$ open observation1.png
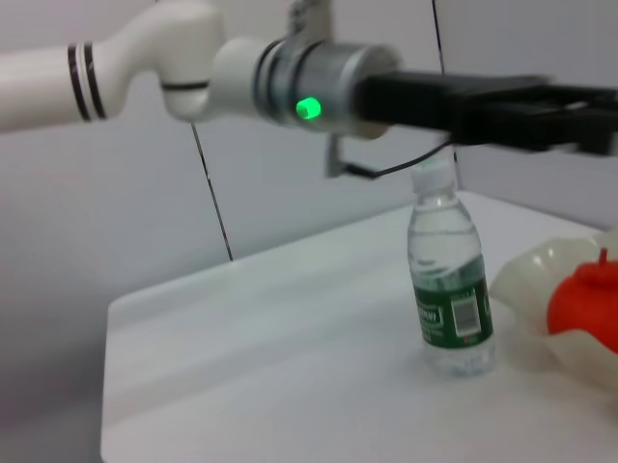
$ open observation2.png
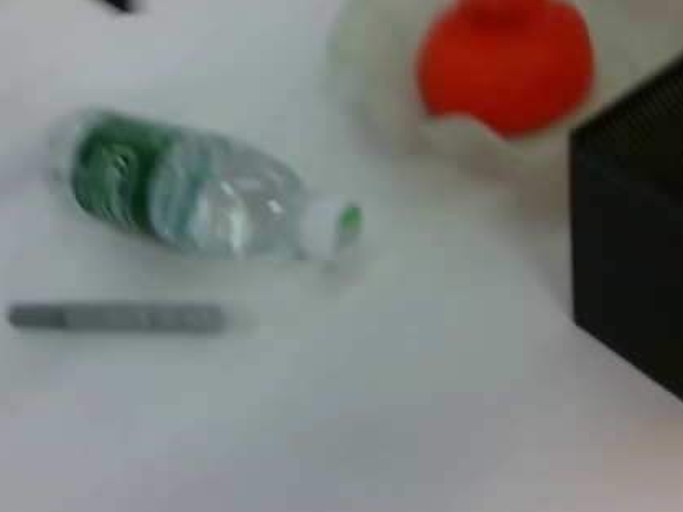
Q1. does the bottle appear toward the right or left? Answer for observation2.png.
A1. left

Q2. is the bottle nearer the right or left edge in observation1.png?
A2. right

